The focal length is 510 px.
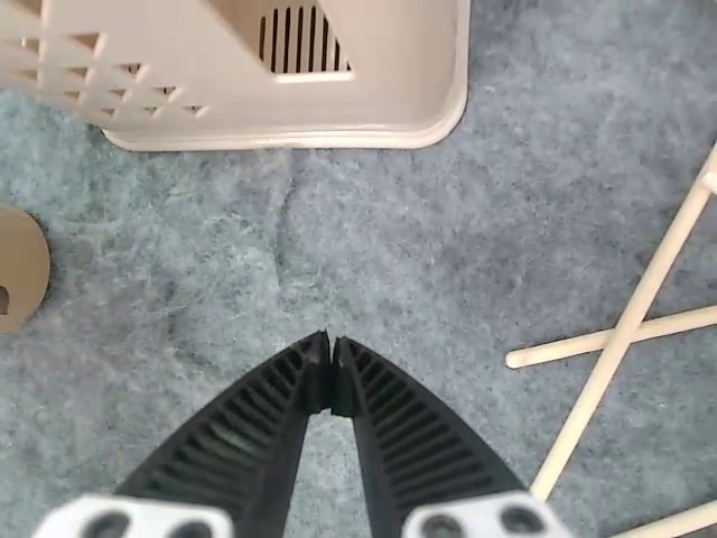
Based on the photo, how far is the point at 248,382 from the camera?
4.28 inches

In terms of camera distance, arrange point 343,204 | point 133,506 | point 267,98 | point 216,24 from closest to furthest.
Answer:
point 133,506
point 216,24
point 267,98
point 343,204

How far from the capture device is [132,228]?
0.212 m

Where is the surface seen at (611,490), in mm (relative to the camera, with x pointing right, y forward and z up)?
(85, 168, -74)

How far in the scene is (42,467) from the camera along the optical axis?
0.705ft

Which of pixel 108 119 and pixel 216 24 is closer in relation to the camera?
pixel 216 24

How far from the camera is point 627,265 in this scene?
0.558 feet

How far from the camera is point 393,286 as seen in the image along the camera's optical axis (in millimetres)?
187

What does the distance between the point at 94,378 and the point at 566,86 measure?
0.698 feet

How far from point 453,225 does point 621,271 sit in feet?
0.188

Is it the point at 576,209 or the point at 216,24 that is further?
the point at 576,209

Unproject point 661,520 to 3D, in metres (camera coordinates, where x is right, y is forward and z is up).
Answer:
(0.098, 0.162, -0.082)

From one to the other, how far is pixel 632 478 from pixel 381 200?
0.411ft

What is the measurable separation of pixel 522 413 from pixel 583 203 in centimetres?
7.4

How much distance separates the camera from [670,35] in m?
0.170

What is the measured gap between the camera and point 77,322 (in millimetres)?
215

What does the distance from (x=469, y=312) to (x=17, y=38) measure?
0.151 meters

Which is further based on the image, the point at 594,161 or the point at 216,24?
the point at 594,161

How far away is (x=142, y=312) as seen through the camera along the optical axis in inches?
8.15

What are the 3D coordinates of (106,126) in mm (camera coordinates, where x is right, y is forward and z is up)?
(-90, 186, 50)

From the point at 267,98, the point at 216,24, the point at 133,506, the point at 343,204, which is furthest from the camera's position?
the point at 343,204

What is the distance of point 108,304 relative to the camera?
8.32 inches

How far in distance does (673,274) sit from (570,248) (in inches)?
1.29
